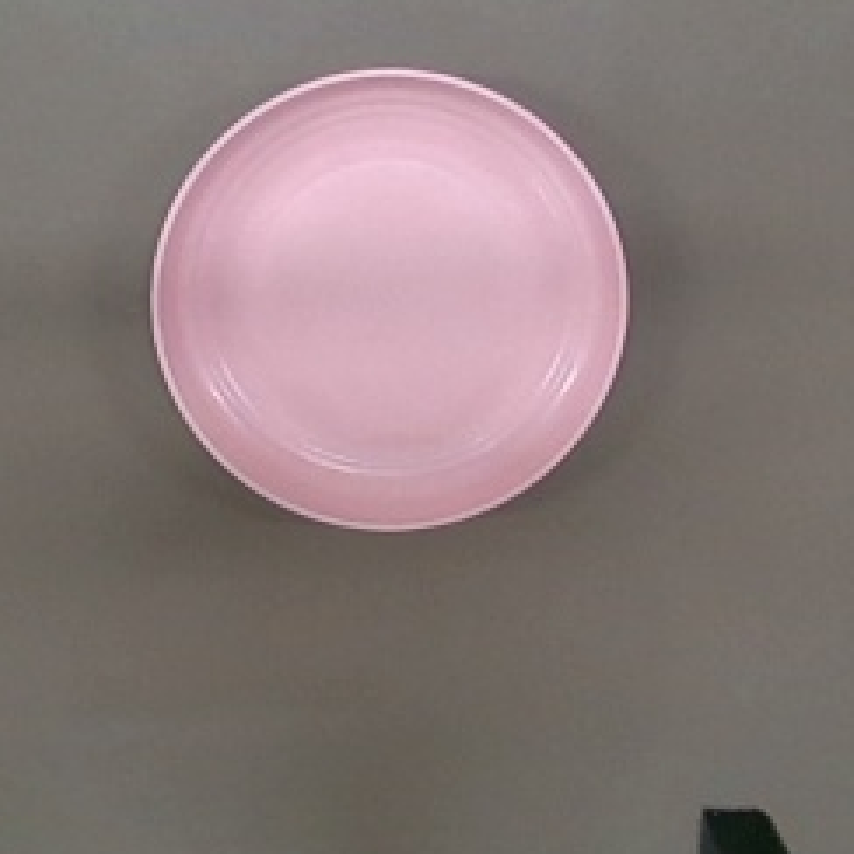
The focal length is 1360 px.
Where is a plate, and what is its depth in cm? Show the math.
Location: (390, 274)
Endpoints: (152, 301), (624, 301)
Size in pixels = 624 − 152 = 472 px
Physical size ≈ 19.7 cm
Distance from the camera = focal length × physical size ÷ size in pixels = 1360 × 19.7 ÷ 472 = 56.8 cm
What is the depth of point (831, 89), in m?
0.569
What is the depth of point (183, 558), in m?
0.618
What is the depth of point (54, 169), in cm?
57.1
